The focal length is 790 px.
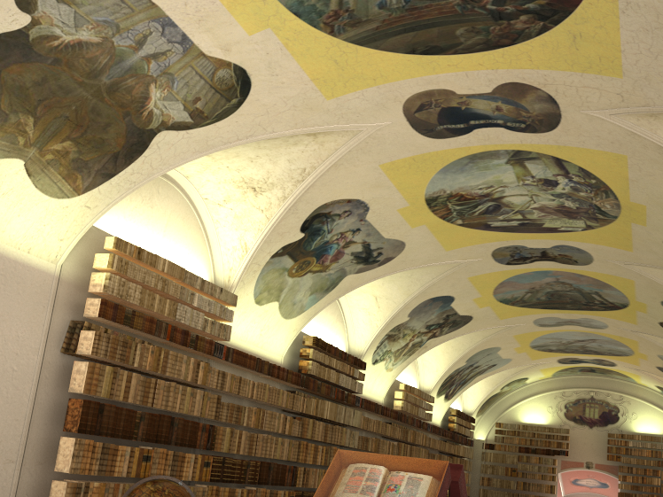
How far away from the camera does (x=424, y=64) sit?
445 inches

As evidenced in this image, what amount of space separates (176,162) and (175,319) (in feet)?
9.23

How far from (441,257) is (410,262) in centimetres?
81

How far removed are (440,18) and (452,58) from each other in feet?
3.30

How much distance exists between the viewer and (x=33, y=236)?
10957mm

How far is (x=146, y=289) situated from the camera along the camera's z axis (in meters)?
13.0

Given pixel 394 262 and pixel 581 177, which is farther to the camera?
pixel 394 262

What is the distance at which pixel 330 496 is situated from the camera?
25.8ft

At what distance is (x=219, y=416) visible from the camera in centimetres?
1471

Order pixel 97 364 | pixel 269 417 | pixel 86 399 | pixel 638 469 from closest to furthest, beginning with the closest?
pixel 97 364 < pixel 86 399 < pixel 269 417 < pixel 638 469

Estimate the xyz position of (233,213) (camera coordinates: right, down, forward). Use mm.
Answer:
(-1877, -658, 15104)

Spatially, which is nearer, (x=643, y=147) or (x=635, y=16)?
(x=635, y=16)

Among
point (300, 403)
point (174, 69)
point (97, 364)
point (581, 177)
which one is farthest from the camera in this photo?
point (300, 403)

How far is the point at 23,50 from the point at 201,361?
7166 millimetres

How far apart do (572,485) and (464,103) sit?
3005cm

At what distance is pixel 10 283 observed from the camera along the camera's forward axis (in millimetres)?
10640

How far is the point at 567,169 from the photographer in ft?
46.3

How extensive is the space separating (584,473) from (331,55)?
30632 millimetres

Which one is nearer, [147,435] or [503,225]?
[147,435]

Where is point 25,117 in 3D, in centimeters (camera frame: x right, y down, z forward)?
(-383, -164, 991)

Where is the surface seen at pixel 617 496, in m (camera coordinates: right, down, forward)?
(13.57, 11.78, 36.78)

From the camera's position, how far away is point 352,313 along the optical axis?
2231 centimetres

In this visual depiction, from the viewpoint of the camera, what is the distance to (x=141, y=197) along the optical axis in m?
13.5
